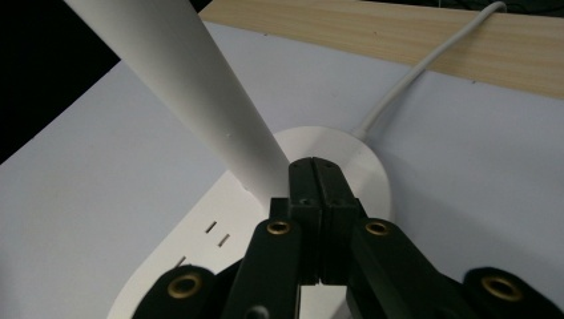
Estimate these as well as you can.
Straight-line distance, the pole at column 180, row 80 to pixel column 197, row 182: 16 centimetres.
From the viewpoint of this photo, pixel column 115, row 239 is 22 centimetres away.
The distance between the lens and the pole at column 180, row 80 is 8 centimetres.
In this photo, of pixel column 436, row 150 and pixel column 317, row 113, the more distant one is pixel column 317, row 113.
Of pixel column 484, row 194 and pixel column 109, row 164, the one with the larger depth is pixel column 109, row 164.
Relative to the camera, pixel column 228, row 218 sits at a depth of 16 centimetres.
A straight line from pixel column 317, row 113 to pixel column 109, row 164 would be 21 centimetres long.
